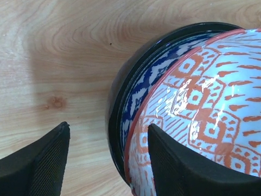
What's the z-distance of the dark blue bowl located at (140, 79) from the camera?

The camera is 12 centimeters from the dark blue bowl located at (140, 79).

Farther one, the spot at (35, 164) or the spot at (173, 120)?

It would be the spot at (173, 120).

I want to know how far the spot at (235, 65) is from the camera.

I'd estimate 16 centimeters.

